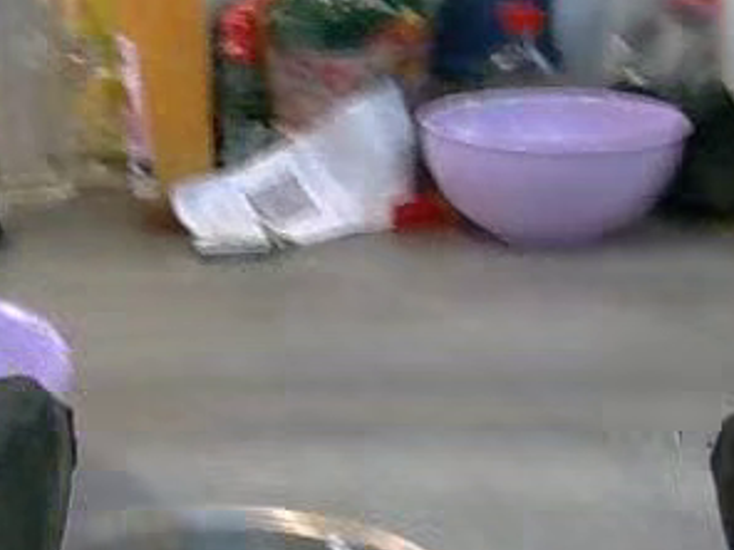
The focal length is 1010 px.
Does the camera see the point at (85, 187) at a greater distance than the point at (717, 276)? Write 1 for yes and 0 for no.
=> 1
Let me know the depth of the point at (437, 276). (in millimeters)
=> 517 millimeters
How far does the point at (110, 201) lie from the point of view of this shot in millimeters?
=> 659 millimeters
Estimate the real-world distance between the point at (11, 382) and the point at (437, 276). (in millimeters)
=> 428 millimeters
Tell me the distance from the camera to the point at (11, 382). (in millimeters)
=> 95 millimeters
Roughly how far is the point at (717, 276) from the point at (85, 187) in the actual scene in millimeters?
=> 407 millimeters
Compute the depth of the point at (412, 484) in camera coordinates. (in millimeters)
=> 329 millimeters
